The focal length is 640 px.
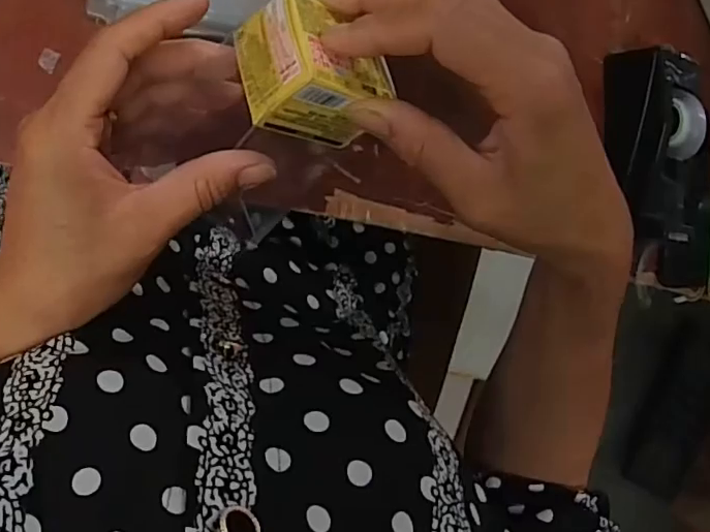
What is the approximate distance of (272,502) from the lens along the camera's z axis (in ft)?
0.715

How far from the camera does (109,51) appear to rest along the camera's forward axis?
8.48 inches

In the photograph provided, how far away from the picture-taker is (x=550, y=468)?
0.361 meters

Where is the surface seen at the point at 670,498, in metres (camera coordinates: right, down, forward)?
(0.910, 0.592, 1.514)

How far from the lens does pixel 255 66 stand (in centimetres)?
23.9

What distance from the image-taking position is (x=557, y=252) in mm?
258

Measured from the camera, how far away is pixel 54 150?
8.29 inches

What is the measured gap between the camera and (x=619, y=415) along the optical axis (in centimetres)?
134.2

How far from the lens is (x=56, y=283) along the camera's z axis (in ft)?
0.758

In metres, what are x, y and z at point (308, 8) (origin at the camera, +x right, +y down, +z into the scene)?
(-0.013, -0.100, 0.238)

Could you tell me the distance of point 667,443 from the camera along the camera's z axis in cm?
141.8
